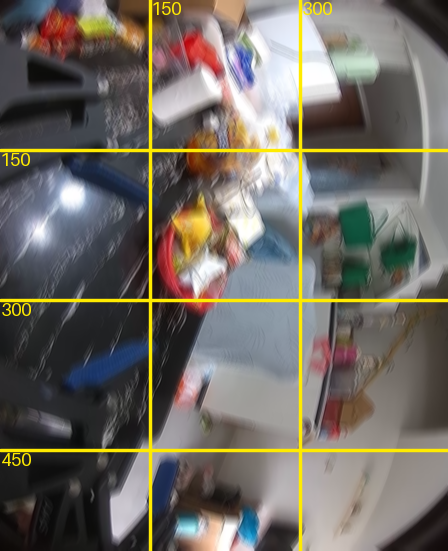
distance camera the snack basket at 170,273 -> 12.1 inches
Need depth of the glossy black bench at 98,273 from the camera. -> 10.3 inches
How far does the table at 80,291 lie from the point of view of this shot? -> 9.3 inches
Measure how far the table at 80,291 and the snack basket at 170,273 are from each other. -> 5.1 inches
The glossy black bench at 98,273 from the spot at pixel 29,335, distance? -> 5.0 inches
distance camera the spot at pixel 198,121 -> 18.4 inches
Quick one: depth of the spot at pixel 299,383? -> 54.4 inches
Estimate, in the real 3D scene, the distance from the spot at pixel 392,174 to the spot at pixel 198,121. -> 95.8 inches
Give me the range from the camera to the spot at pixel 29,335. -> 6.7 inches
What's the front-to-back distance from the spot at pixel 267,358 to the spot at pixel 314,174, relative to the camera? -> 52.4 inches
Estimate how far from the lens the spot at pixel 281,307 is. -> 28.6 inches
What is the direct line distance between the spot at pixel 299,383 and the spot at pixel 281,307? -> 39.2 inches
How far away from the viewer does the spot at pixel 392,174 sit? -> 67.9 inches
